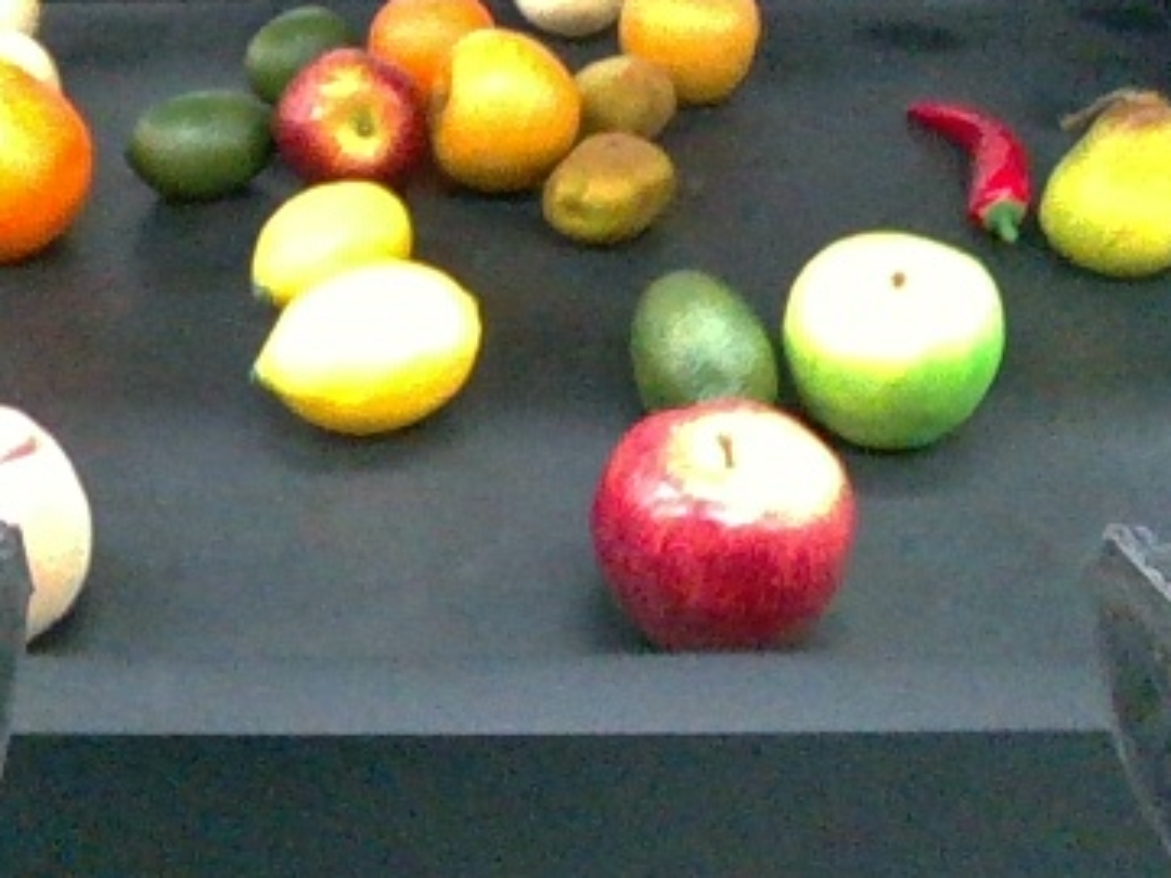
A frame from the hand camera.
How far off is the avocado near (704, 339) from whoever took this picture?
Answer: 521 mm
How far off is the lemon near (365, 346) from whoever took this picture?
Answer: 515 mm
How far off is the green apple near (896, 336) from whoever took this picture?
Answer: 499 mm
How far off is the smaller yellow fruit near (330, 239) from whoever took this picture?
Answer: 595 mm
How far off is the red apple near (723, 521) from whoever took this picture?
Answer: 392 mm
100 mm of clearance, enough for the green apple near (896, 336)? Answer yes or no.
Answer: yes
